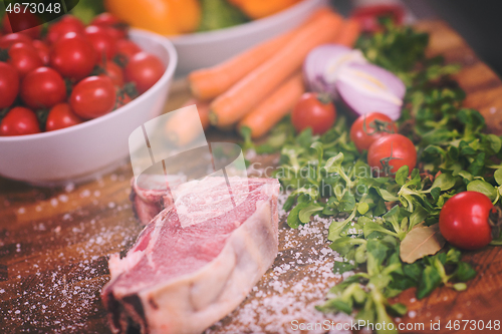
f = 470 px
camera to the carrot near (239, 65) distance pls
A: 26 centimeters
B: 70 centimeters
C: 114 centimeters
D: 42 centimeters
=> D
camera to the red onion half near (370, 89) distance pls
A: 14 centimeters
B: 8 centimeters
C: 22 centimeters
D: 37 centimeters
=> D
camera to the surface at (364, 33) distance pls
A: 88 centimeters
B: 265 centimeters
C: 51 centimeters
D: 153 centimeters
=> C
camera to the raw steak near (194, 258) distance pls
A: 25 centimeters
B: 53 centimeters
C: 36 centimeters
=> A
